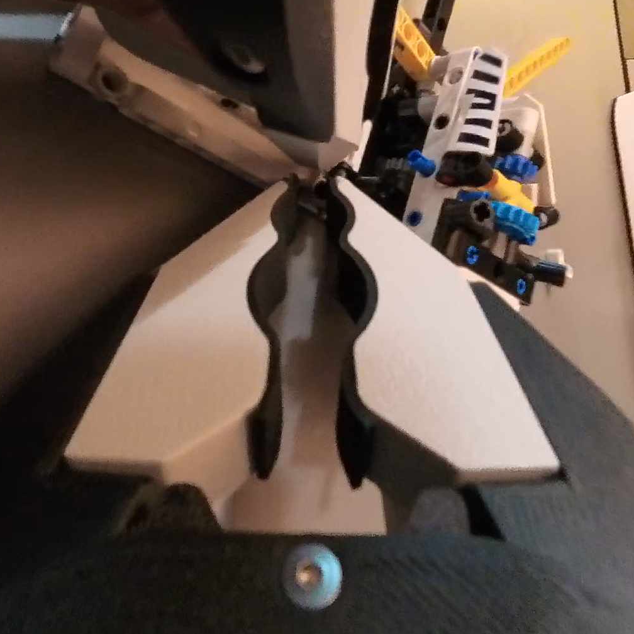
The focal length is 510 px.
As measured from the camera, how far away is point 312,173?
14.6 cm

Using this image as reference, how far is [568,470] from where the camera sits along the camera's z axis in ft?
0.22

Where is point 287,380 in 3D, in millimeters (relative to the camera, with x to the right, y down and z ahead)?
(-9, 18, 166)

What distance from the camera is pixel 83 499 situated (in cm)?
6.5

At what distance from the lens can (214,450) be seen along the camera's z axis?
0.233ft

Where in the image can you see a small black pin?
[319, 183]

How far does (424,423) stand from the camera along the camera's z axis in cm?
7.3

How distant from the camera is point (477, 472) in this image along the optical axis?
6.8 centimetres

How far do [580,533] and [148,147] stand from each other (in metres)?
0.12

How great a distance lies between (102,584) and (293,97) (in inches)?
2.27

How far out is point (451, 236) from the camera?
0.445 feet

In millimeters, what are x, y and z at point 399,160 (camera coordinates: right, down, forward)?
(28, -53, 163)

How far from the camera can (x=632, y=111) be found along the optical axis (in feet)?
1.46
